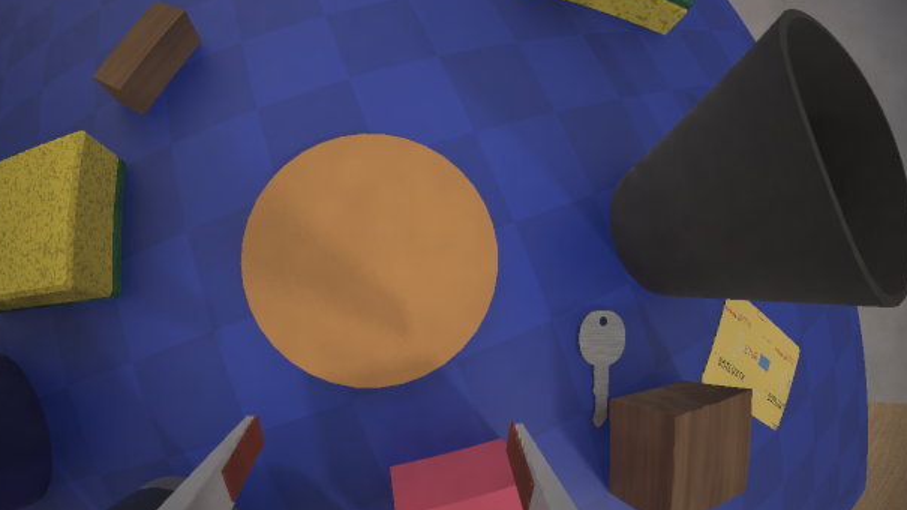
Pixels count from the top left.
the key lateral offset from jaws: 8.5 cm to the right
the block seen at (149, 57) left or right of hand: left
horizontal and vertical TCP correction for the cup seen at (772, 188): 9.6 cm to the right and 7.3 cm up
jaw tips to the coaster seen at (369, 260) forward along the gripper's pointing direction: 5.4 cm
tool tip to the cube seen at (679, 449): 10.1 cm
TCP aim correction toward the coaster: 0.8 cm to the left and 3.8 cm up
